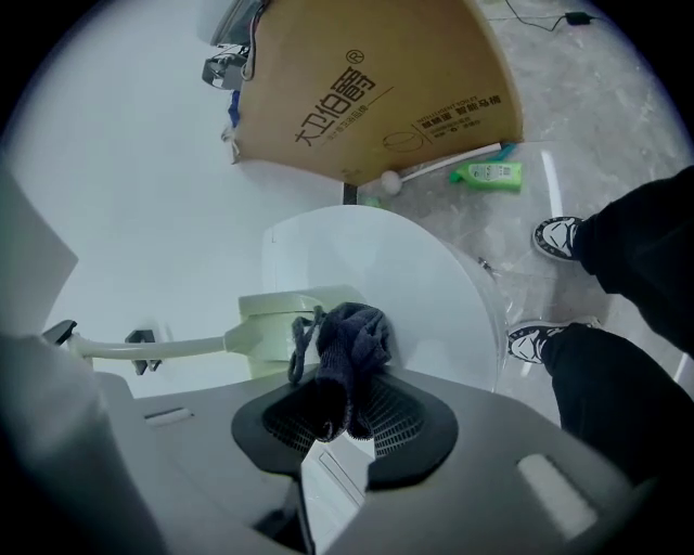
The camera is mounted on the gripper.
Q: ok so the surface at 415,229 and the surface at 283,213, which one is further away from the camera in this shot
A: the surface at 283,213
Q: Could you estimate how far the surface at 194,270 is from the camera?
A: about 506 mm
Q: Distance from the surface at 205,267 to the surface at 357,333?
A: about 718 mm
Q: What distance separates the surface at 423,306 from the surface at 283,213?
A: about 732 mm
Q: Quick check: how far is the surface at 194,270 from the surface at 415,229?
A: about 757 mm
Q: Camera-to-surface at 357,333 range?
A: about 97 mm
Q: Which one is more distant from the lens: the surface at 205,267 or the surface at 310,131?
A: the surface at 205,267
